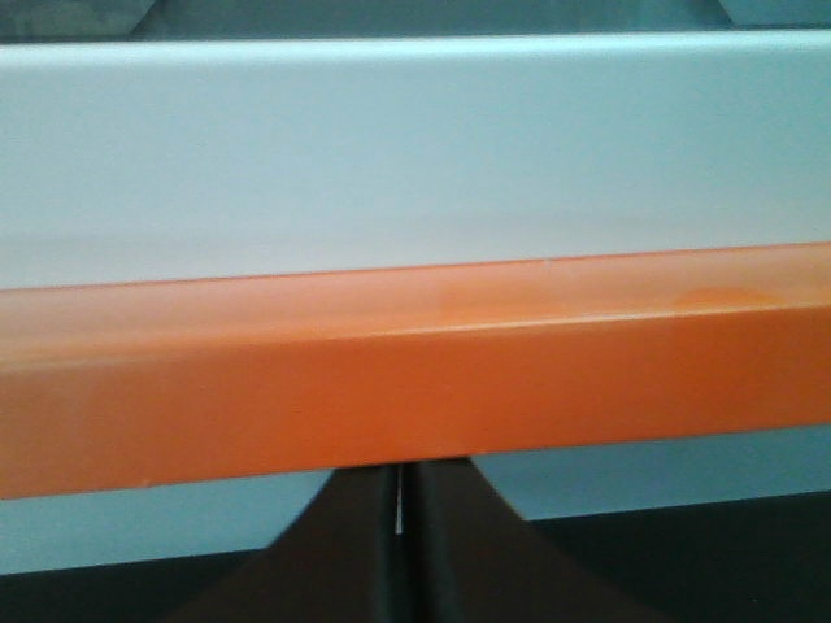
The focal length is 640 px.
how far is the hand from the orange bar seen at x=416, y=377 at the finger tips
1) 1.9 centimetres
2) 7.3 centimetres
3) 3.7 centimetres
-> 3
